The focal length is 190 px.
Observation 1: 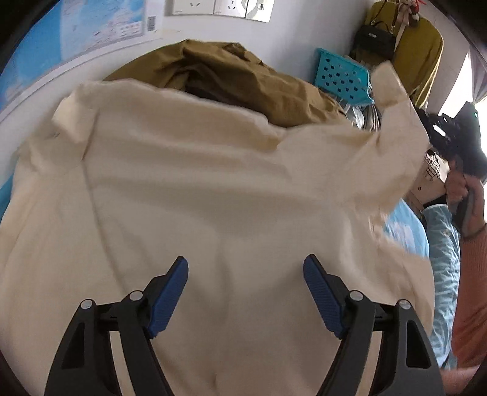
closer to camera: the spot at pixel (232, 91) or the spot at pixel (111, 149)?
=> the spot at pixel (111, 149)
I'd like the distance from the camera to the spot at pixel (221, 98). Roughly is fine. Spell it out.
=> twenty centimetres
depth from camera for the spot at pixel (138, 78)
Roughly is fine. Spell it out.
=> sixteen centimetres
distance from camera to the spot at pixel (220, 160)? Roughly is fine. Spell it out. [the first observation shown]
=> sixteen centimetres
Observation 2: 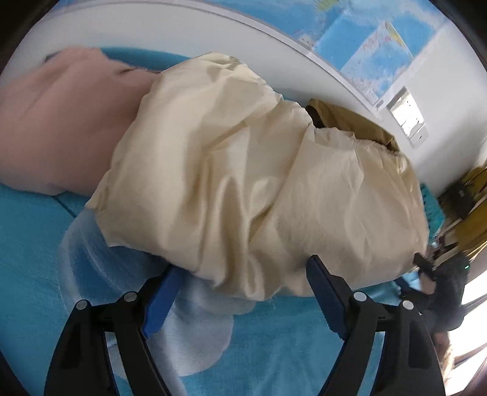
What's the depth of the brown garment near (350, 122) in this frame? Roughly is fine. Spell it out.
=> twenty-seven centimetres
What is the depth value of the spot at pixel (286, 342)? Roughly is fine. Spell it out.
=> ten centimetres
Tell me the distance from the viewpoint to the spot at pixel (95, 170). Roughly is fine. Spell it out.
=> nine centimetres
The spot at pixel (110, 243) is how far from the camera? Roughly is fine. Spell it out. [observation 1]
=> twelve centimetres
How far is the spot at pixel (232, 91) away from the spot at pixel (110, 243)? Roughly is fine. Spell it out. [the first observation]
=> twenty-one centimetres
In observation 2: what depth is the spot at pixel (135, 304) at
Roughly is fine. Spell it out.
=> six centimetres
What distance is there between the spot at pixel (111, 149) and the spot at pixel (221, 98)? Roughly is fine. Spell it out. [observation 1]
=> fourteen centimetres
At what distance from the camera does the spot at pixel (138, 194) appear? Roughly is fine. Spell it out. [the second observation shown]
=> seven centimetres
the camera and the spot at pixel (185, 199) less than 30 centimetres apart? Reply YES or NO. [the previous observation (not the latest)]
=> YES
